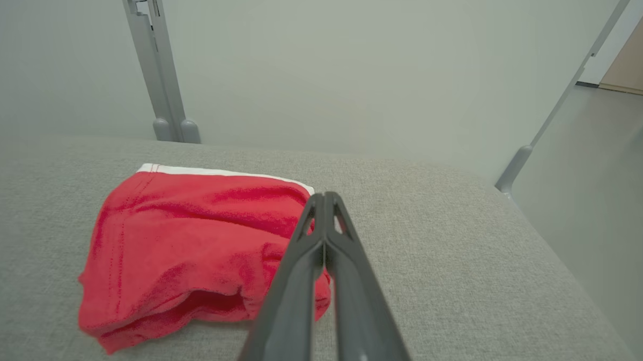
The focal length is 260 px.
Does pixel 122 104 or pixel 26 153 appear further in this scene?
pixel 122 104

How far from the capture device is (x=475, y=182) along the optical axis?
1.252ft

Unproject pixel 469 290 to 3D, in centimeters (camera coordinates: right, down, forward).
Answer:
(12.5, 9.4, 22.6)

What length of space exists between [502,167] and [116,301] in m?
0.982

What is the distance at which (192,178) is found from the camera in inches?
8.55

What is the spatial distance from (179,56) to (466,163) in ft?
2.696

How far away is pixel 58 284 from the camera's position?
174mm

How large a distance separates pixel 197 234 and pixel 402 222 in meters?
0.199

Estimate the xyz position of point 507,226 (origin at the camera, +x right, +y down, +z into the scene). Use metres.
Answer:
(0.215, 0.053, 0.308)

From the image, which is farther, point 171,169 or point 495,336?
point 171,169

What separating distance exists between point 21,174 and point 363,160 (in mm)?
397

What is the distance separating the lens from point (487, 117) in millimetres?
715

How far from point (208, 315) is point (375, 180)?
23.8 centimetres

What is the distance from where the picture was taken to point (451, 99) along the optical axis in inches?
26.56

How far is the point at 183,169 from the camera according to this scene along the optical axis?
23.7 centimetres

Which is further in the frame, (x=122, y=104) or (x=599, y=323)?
(x=122, y=104)

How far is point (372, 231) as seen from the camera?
0.260 meters

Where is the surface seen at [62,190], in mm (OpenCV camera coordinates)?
(-253, 10, 243)

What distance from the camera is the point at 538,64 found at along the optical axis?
2.080 feet

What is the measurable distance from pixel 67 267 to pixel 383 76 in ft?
2.084

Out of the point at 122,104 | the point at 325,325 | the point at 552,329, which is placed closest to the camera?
the point at 325,325

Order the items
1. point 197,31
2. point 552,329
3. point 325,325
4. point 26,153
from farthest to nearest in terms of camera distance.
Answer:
1. point 197,31
2. point 26,153
3. point 552,329
4. point 325,325

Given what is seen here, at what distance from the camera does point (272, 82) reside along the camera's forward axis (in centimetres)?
61.5
